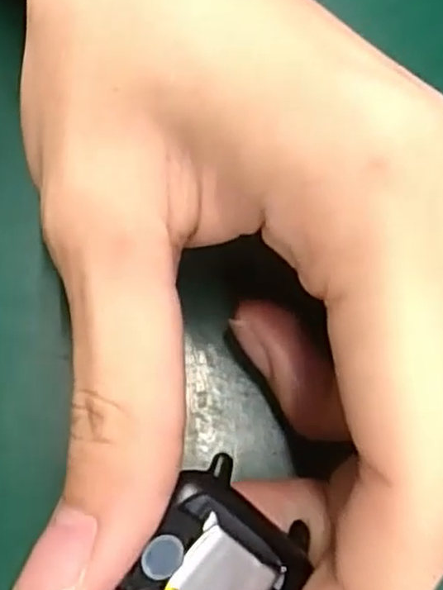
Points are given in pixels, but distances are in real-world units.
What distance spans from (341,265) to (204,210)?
2.6 centimetres

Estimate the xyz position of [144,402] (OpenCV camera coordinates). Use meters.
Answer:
(-0.013, 0.017, 0.105)

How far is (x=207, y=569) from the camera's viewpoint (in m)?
0.12

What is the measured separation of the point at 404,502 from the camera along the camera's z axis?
10.0 cm

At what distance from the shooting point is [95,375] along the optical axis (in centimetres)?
10.6

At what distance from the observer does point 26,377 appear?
148 mm

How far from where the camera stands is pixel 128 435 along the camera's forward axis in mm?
104

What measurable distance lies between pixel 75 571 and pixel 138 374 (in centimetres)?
2.9

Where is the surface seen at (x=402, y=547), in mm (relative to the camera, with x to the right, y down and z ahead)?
(24, 34, 101)

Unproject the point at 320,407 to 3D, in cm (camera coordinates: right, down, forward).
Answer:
(1.8, 2.1, 13.5)

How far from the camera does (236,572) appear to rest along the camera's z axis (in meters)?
0.12

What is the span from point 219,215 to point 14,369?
0.07 meters

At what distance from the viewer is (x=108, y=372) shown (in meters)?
0.11

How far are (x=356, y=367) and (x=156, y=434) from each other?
0.106 feet

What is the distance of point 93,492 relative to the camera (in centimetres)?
10.3

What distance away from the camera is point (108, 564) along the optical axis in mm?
100
